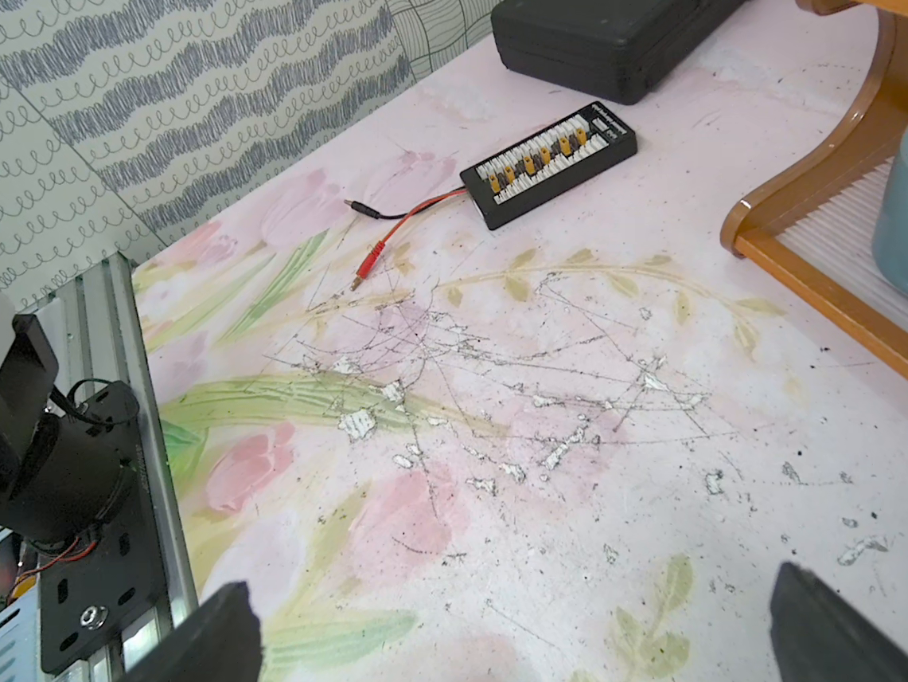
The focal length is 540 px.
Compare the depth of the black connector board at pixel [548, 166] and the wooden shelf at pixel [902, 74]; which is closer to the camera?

wooden shelf

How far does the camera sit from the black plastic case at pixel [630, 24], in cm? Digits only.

45.9

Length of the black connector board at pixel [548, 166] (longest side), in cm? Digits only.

14.1

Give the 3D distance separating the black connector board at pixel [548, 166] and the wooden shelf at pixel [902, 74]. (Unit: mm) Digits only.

242

